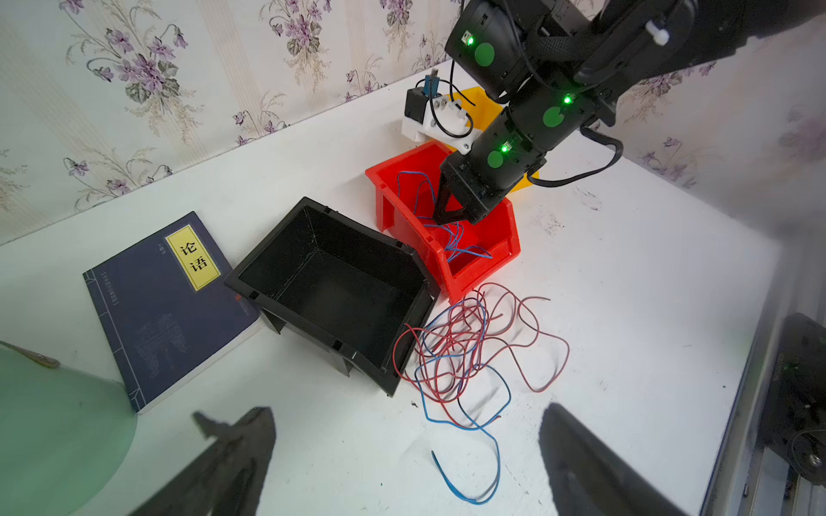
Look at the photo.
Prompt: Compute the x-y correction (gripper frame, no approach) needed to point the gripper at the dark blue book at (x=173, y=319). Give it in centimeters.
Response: Left by 25.2 centimeters, down by 11.1 centimeters.

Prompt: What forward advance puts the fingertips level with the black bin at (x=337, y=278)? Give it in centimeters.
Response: 24.6 centimeters.

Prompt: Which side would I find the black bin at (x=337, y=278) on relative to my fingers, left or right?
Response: Left.

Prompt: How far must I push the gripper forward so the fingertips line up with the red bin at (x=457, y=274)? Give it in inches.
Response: 8.6 inches.

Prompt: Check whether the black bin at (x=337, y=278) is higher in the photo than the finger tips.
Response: Yes.

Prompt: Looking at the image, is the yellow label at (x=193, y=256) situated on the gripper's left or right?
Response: Left.

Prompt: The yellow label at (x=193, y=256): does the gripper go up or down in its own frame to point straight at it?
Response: Down.

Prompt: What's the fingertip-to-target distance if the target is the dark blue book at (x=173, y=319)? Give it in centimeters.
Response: 33.2 centimeters.

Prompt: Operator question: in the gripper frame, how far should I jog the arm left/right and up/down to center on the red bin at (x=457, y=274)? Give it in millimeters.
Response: Right by 56 millimeters, down by 78 millimeters.

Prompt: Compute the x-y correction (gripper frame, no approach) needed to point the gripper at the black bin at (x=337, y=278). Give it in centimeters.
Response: Left by 8.8 centimeters, down by 9.9 centimeters.

